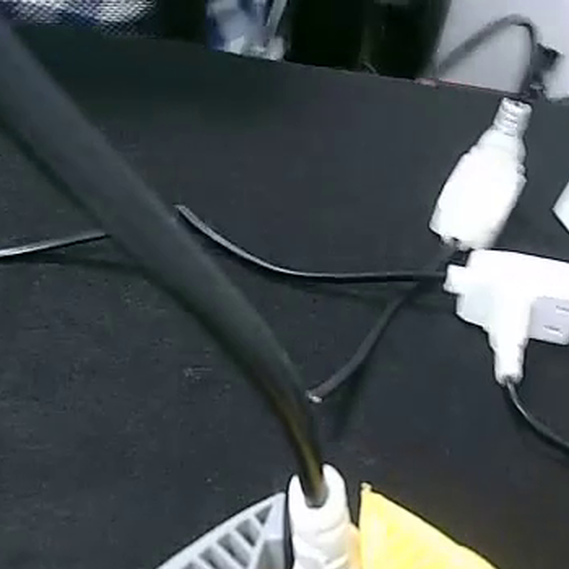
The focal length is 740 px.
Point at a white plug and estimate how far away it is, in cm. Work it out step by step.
Pixel: (521, 296)
Edges: (498, 250), (553, 342)
Size in pixels = sqrt((553 - 498)**2 + (342 - 250)**2) = 107 px
Real size ~ 4.6 cm
Distance from the camera = focal length * real size / size in pixels = 740 * 4.6 / 107 = 31.8 cm
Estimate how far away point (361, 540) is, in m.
0.120
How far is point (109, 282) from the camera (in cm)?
29.5
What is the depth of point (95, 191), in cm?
6.5
